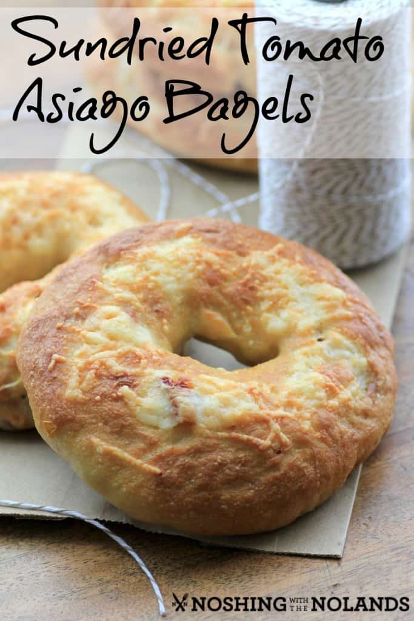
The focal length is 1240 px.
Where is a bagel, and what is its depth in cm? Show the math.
Pixel: (194, 405)
Edge pixels: (20, 342), (393, 405)
Size in pixels = sqrt((393 - 20)^2 + (405 - 342)^2) = 378 px
Real size: about 11.3 cm
Depth = focal length * real size / size in pixels = 1240 * 11.3 / 378 = 37.1 cm
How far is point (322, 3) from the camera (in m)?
0.413
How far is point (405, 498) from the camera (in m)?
0.380
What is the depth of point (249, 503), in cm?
35.5
